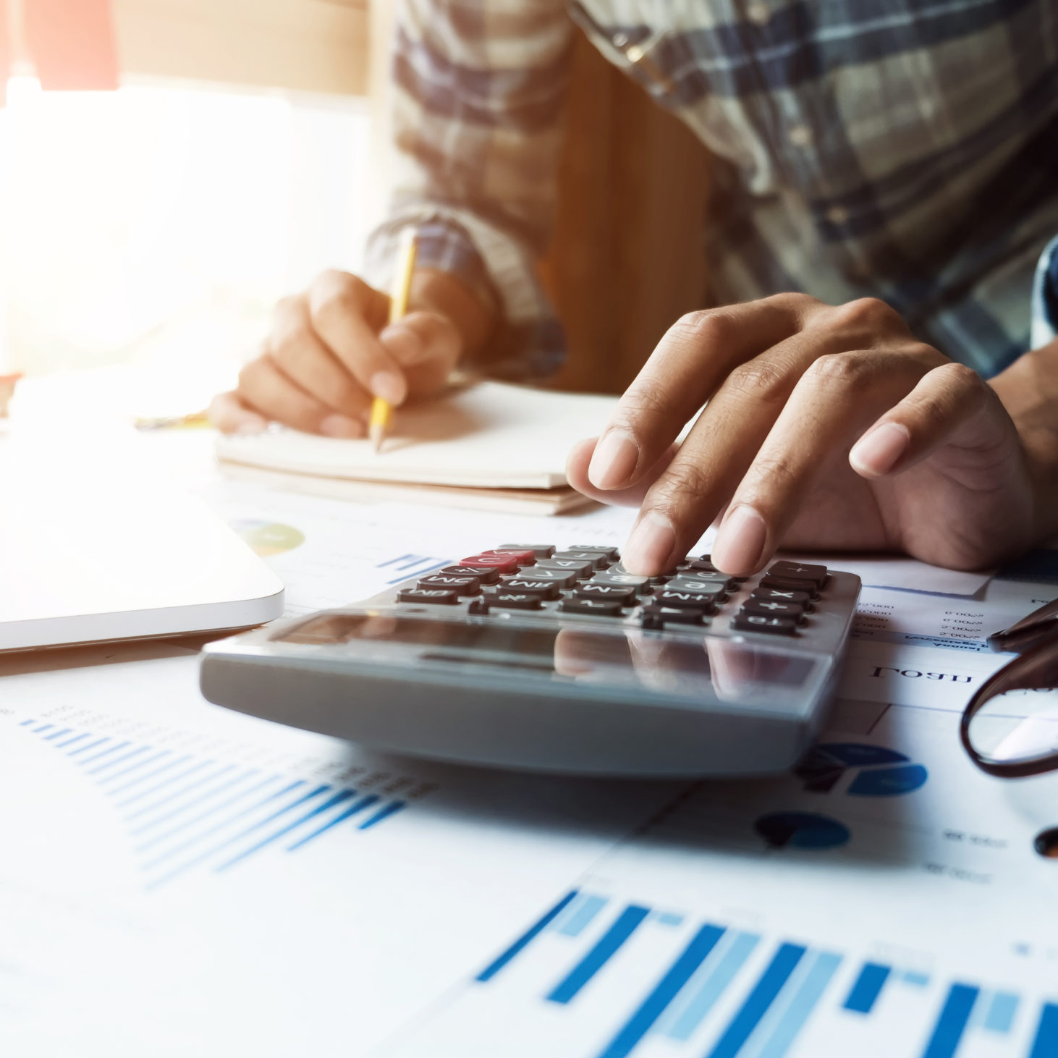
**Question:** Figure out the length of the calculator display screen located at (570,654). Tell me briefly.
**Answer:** It's 110 millimeters long.

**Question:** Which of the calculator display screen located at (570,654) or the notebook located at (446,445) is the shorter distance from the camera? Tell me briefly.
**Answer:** The calculator display screen is closest.

